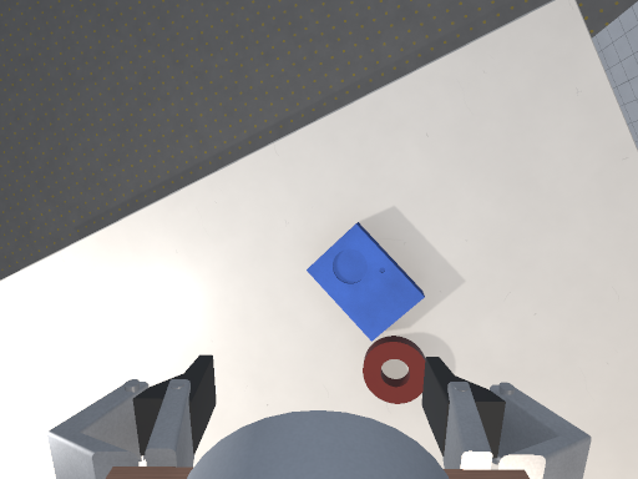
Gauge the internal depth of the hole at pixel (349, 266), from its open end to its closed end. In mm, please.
3
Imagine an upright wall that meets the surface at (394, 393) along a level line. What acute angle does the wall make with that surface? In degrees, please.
89
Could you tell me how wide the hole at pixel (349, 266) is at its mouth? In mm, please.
38
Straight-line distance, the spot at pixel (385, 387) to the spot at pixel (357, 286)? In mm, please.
120
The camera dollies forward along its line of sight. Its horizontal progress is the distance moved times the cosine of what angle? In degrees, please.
78
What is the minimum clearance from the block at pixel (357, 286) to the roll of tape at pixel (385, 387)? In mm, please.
10
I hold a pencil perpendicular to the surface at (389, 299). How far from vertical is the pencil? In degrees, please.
0
